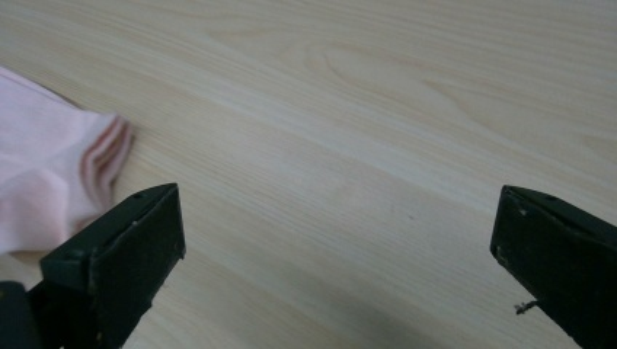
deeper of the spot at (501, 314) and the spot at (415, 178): the spot at (415, 178)
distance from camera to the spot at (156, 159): 188 mm
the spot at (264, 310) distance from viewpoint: 144 mm
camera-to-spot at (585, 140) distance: 170 mm
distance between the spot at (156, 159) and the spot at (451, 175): 168 mm
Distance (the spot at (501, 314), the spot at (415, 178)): 72 mm
